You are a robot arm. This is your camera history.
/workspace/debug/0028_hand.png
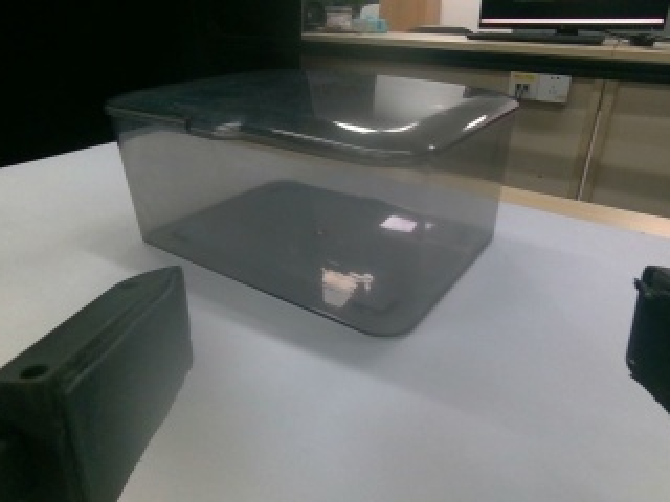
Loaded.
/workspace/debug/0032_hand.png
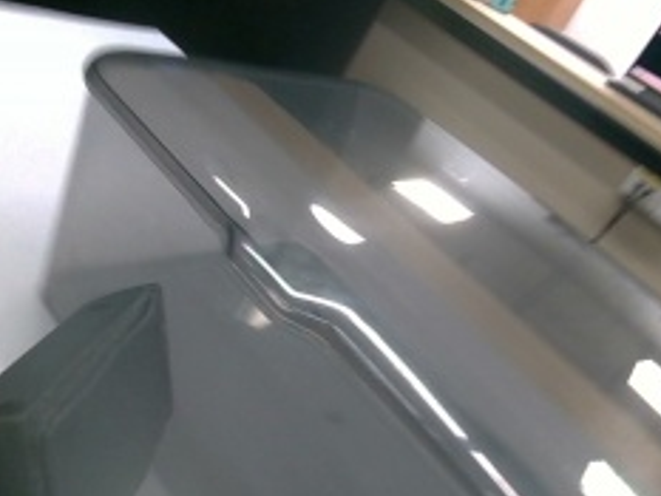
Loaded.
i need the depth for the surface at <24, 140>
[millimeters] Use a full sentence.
The estimated depth of the surface at <24, 140> from the camera is 336 mm.

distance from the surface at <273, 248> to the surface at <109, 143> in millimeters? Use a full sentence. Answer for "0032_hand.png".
The distance from the surface at <273, 248> to the surface at <109, 143> is 77 mm.

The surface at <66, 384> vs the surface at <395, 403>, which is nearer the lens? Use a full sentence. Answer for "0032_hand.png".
Of the two, the surface at <66, 384> and the surface at <395, 403>, the one nearest the camera is the surface at <66, 384>.

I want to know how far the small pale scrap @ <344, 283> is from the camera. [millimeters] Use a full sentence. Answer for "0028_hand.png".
The distance between the camera and the small pale scrap @ <344, 283> comes out to 237 mm.

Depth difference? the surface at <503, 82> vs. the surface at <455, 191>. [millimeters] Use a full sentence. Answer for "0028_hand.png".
Measured from the camera, the surface at <503, 82> sits behind the surface at <455, 191> by 1116 mm.

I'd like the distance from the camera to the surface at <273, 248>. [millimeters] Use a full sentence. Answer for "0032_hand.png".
From the lens, the surface at <273, 248> is about 160 mm away.

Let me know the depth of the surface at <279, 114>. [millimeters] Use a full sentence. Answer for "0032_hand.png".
From where the picture was taken, the surface at <279, 114> is about 232 mm away.

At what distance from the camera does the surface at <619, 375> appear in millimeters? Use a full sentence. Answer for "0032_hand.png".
Looking through the camera, the surface at <619, 375> is about 185 mm away.

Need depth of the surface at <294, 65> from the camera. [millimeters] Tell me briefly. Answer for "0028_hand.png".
The depth of the surface at <294, 65> is 1372 mm.

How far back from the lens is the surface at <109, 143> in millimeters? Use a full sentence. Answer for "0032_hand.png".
In camera coordinates, the surface at <109, 143> has a depth of 201 mm.

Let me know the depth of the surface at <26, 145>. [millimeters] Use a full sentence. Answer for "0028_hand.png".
Judging by eye, the surface at <26, 145> is 1122 mm from the camera.

